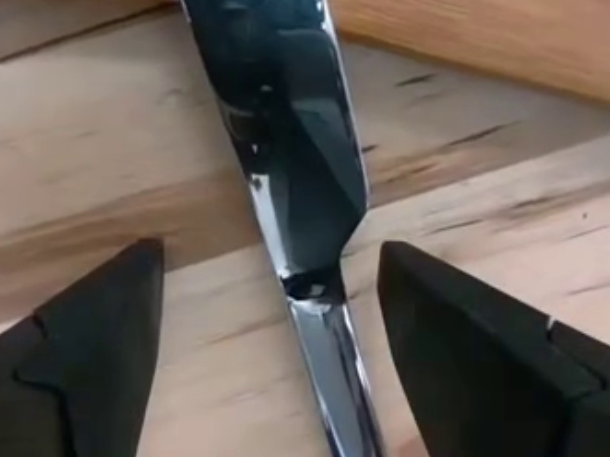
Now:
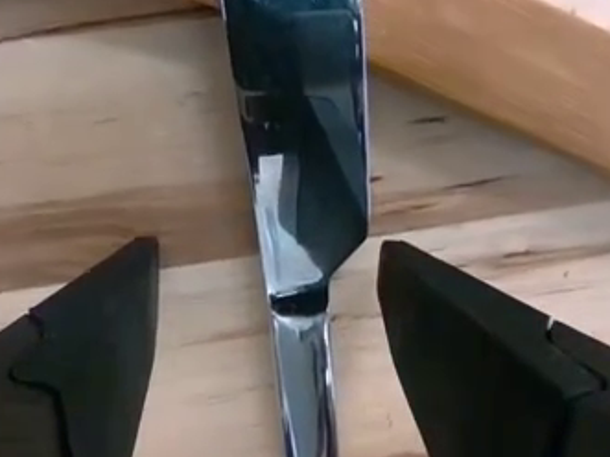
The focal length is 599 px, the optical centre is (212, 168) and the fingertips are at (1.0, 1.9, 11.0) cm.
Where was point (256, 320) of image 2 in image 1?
[274, 309]
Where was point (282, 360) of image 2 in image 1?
[307, 347]
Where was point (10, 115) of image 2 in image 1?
out of view
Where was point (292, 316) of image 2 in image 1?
[309, 300]
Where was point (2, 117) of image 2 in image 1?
out of view
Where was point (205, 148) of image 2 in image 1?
[192, 143]
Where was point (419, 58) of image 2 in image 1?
[389, 19]
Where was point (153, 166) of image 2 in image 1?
[144, 170]
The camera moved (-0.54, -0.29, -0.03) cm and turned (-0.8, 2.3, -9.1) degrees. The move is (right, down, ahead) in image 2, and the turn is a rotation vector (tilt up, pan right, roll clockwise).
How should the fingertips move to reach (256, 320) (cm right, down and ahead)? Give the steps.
Match in image 1: (274, 309)
Lens distortion: small
Without the rotation = (274, 309) rotated by (0.8, -2.3, 9.1) degrees = (227, 306)
Shift in x = 227 − 256 = -29 px
Pixels from centre = 227 − 212 = 15 px
Depth = (focal length × move right − pixels from centre × move ahead) / shift = (599 × (-0.54) − 15 × (-0.03)) / (-29) = (-323.46 − (-0.45)) / (-29) = -323.01 / (-29) = 11.1 cm
Right of the camera = (x − centre x) × depth / focal length = (256 − 212) × 11.1 / 599 = 0.8 cm
Down from the camera = (y − centre y) × depth / focal length = (320 − 168) × 11.1 / 599 = 2.8 cm
From the fingertips = (right, down, depth) − fingertips = (0.8, 2.8, 11.1) − (1.0, 1.9, 11.0) = (-0.2, 0.9, 0.1) cm
Between the fingers? yes
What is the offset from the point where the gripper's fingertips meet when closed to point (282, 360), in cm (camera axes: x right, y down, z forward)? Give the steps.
Match in image 1: (307, 347)
Lens distortion: small
Without the rotation = (307, 347) rotated by (0.8, -2.3, 9.1) degrees = (254, 348)
Shift in x = 254 − 282 = -28 px
Pixels from centre = 254 − 212 = 42 px
Depth = (focal length × move right − pixels from centre × move ahead) / shift = (599 × (-0.54) − 42 × (-0.03)) / (-28) = (-323.46 − (-1.26)) / (-28) = -322.2 / (-28) = 11.5 cm
Right of the camera = (x − centre x) × depth / focal length = (282 − 212) × 11.5 / 599 = 1.3 cm
Down from the camera = (y − centre y) × depth / focal length = (360 − 168) × 11.5 / 599 = 3.7 cm
From the fingertips = (right, down, depth) − fingertips = (1.3, 3.7, 11.5) − (1.0, 1.9, 11.0) = (0.3, 1.8, 0.5) cm
Between the fingers? no
